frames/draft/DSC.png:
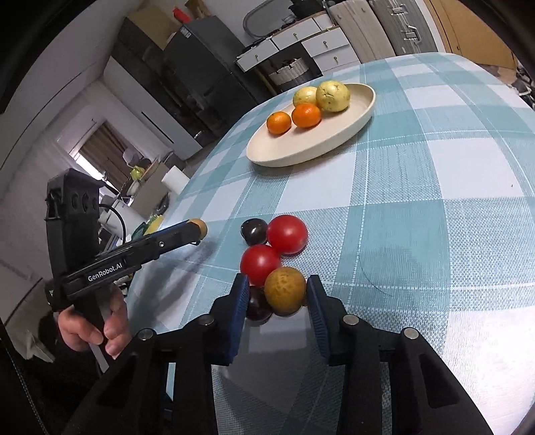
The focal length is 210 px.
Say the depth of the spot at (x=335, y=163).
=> 8.0 inches
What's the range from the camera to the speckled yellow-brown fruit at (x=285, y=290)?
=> 4.7 inches
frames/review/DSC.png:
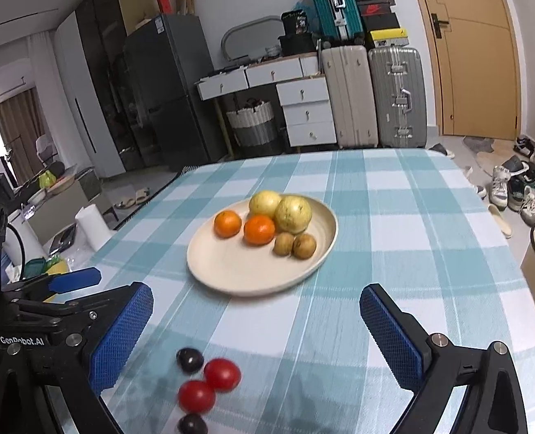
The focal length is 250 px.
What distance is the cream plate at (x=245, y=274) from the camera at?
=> 12.5 inches
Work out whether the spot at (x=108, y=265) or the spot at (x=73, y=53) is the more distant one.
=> the spot at (x=73, y=53)
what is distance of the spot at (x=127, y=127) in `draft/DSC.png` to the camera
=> 100.0 inches
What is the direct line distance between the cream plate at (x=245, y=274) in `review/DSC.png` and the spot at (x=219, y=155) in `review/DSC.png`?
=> 82.7 inches
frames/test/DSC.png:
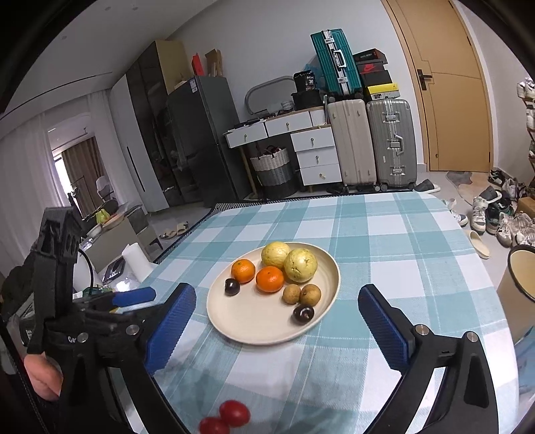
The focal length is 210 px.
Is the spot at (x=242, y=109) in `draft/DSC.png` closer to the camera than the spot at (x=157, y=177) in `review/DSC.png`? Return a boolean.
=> true
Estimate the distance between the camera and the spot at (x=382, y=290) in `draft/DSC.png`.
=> 4.3 inches
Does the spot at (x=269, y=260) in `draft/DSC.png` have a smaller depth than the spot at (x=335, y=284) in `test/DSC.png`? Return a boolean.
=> true
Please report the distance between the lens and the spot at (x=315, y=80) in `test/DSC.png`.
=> 55.8 inches
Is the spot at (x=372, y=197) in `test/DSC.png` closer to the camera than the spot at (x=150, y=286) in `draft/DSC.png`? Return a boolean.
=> false
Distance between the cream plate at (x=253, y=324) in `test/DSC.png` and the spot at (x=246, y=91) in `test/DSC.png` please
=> 97.0 inches
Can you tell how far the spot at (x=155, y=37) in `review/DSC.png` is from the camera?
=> 64.0 inches
